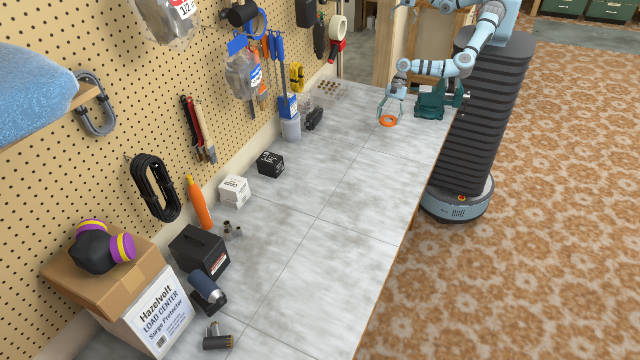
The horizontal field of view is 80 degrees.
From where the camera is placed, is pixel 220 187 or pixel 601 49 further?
pixel 601 49

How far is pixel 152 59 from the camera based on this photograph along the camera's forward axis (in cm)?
101.6

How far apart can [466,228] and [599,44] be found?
3.48m

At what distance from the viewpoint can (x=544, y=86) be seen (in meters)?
3.81

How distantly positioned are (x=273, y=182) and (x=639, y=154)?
122.06 inches

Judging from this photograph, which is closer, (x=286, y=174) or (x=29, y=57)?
(x=29, y=57)

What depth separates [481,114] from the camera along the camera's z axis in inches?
80.28

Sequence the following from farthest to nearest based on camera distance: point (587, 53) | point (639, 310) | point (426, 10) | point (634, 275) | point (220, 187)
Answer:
point (587, 53), point (426, 10), point (634, 275), point (639, 310), point (220, 187)

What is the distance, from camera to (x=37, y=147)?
32.06 inches

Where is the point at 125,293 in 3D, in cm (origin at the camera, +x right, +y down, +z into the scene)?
(-45.2, 26.4, 88.6)

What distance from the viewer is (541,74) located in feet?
13.05

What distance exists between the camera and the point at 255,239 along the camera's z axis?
136.8 cm

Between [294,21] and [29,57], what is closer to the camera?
[29,57]

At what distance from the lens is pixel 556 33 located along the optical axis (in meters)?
4.67

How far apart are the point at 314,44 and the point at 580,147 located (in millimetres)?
2581

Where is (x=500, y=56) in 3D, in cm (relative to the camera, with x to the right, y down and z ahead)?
(85.5, -58.5, 180.6)

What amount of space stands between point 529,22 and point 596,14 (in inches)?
29.76

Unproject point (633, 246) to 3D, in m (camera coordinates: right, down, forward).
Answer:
(1.981, 0.420, 2.411)

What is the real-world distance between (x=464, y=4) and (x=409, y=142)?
92.7cm

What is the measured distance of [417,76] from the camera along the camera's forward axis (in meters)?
3.64

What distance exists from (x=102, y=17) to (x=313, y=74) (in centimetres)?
116.7

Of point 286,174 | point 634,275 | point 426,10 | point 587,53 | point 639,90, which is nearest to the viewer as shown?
point 286,174

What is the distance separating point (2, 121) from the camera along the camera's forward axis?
491 mm
